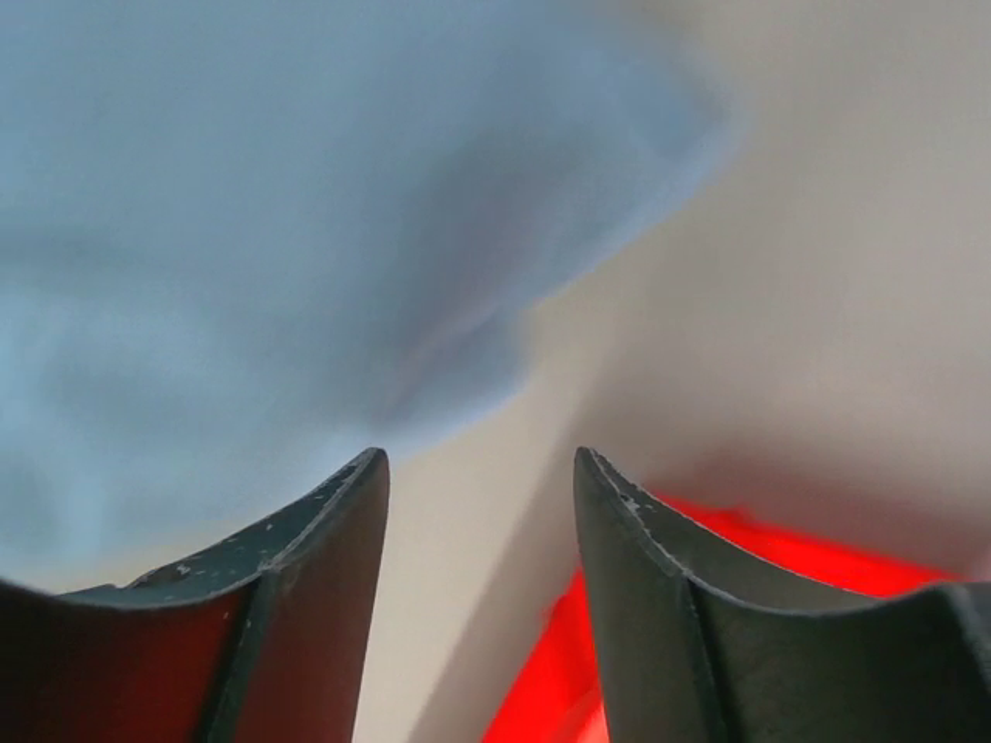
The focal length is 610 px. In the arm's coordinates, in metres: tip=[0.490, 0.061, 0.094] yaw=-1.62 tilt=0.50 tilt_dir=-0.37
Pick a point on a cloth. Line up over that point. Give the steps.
Cloth: pixel (287, 217)
Spot straight below the gripper: (448, 359)
Offset right in the image ≈ -0.047 m
Offset up in the image ≈ 0.049 m
Image right, in the arm's axes = (cos(yaw), sin(yaw)) = (cos(-1.62), sin(-1.62)) = (-0.049, -0.999)
Image up, in the arm's axes = (-sin(yaw), cos(yaw)) = (0.999, -0.049)
Move = offset right * image right + offset up * image up = -0.047 * (-0.049, -0.999) + 0.049 * (0.999, -0.049) = (0.051, 0.045) m
Goal = tip + move = (0.490, 0.061) + (0.051, 0.045) = (0.541, 0.106) m
Distance to move = sqrt(0.051^2 + 0.045^2) = 0.068 m
Lined up before the move (within 0.02 m)? 0.068 >= 0.02, so no
